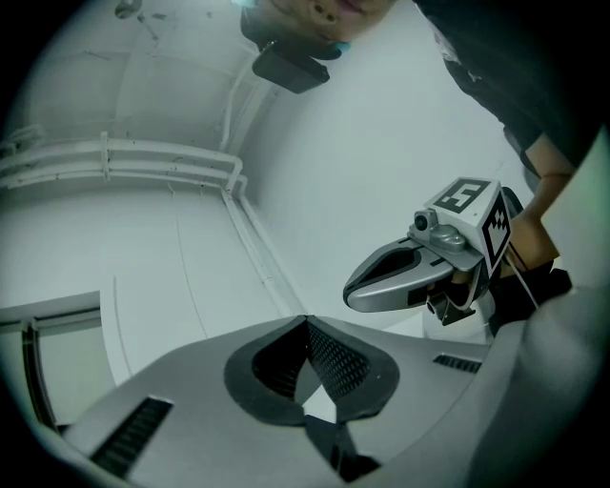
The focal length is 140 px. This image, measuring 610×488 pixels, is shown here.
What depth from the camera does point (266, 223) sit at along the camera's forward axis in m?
1.633

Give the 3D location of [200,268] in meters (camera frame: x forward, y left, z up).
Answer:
(0.859, 0.721, -0.165)

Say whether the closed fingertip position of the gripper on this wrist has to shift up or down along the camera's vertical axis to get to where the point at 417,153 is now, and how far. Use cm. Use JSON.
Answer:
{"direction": "up", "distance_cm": 63.6}

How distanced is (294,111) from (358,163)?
104.7 centimetres

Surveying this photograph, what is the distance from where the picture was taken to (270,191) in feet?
5.116

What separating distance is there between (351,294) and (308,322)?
6.2cm

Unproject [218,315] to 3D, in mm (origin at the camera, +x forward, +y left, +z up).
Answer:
(747, 525, -429)

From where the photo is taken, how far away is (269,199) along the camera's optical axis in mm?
1581

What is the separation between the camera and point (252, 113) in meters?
1.350

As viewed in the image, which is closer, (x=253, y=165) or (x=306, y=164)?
(x=306, y=164)

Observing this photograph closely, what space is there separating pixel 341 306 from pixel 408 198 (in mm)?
940

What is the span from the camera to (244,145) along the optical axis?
5.604ft

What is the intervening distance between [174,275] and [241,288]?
17.86 inches

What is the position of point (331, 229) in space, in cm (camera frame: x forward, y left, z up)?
(113.9, -20.5, 12.1)

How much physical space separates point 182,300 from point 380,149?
1.611 metres

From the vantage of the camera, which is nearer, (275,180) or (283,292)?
(283,292)

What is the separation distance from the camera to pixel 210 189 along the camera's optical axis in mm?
1428

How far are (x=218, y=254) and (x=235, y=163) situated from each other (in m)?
0.956

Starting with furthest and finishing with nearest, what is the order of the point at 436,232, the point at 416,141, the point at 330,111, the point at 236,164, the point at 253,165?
the point at 253,165 → the point at 236,164 → the point at 330,111 → the point at 416,141 → the point at 436,232

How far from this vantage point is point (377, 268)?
6.33 inches

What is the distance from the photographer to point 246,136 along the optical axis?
1629 millimetres

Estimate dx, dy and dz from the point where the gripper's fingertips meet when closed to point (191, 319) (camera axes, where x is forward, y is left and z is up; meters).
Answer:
(0.521, 0.651, -0.372)

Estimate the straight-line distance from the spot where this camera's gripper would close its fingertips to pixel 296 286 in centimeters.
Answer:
109.4

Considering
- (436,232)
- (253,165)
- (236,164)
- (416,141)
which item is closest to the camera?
(436,232)

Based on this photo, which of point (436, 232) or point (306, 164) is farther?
point (306, 164)

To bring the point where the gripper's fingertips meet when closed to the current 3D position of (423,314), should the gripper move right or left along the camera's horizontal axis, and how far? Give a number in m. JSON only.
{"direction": "right", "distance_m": 0.739}

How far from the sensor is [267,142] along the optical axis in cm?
153.8
